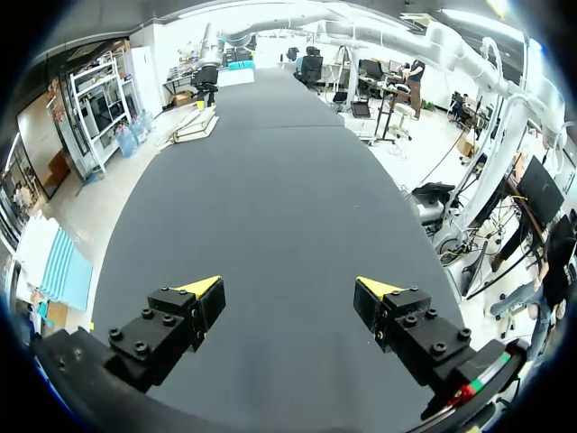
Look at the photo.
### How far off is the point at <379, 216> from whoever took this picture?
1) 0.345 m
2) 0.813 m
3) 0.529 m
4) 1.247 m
1

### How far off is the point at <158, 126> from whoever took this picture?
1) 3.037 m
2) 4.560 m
1

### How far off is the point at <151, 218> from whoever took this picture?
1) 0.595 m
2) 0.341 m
2

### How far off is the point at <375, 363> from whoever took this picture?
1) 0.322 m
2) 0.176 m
2

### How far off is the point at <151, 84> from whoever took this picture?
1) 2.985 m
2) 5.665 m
1

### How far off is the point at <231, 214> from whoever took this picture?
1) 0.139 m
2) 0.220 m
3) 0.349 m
3

